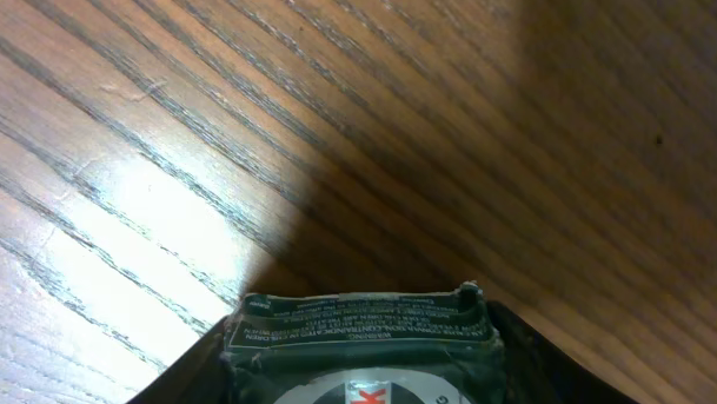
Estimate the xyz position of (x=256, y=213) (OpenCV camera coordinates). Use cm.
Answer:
(-2.5, 0.3, 9.2)

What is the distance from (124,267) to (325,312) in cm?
5.3

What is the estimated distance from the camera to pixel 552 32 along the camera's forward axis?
0.08 meters

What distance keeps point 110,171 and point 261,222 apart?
3.7cm

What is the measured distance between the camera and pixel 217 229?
0.304 ft

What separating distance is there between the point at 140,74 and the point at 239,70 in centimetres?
2.1

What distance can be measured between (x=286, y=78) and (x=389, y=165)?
3.0 cm

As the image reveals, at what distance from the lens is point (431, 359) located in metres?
0.07

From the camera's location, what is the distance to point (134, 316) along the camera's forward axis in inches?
3.87

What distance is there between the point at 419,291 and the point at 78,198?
87 millimetres

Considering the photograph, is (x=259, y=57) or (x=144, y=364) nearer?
(x=259, y=57)

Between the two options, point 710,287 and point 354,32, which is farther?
point 710,287

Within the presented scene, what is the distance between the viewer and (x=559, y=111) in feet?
0.29

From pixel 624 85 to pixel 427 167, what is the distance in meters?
0.05

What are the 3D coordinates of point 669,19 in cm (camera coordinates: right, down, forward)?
(6.8, -4.0, 8.5)

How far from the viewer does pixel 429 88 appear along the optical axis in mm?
86

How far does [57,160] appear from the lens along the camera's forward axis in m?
0.09

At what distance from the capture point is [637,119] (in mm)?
91

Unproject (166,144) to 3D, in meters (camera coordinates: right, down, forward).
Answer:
(-0.044, -0.013, 0.086)

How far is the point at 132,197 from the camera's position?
0.09 meters
